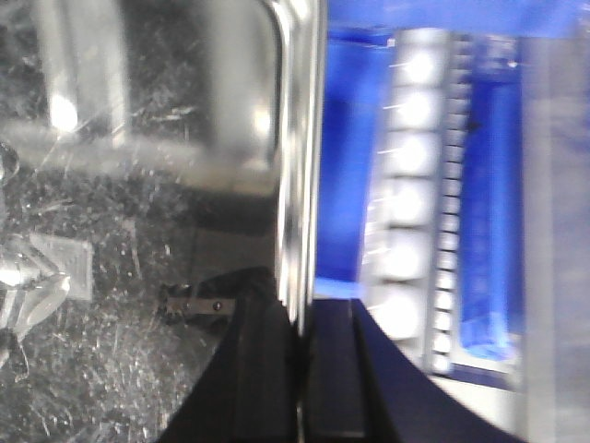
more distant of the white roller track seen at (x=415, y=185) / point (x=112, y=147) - The white roller track seen at (x=415, y=185).
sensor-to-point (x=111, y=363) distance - 17.8 cm.
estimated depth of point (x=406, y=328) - 29.8 cm.
